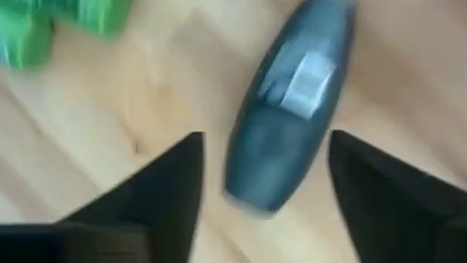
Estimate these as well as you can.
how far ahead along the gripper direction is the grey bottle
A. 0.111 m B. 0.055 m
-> B
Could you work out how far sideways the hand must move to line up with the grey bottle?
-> 0.012 m right
